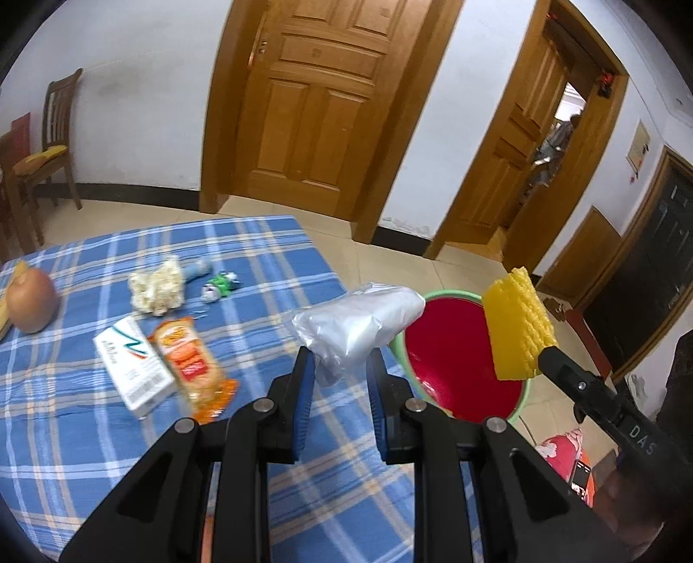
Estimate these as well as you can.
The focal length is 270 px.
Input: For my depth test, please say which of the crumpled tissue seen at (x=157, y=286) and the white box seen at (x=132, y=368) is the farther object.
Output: I'd go with the crumpled tissue.
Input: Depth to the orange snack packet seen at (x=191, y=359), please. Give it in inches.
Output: Around 7 in.
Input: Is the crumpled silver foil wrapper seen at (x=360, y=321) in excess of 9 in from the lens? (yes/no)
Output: No
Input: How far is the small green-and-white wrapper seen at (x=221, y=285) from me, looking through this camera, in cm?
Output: It's 26 cm away.
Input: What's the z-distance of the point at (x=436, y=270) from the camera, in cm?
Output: I'd estimate 152 cm.
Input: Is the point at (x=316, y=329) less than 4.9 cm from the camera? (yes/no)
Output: No
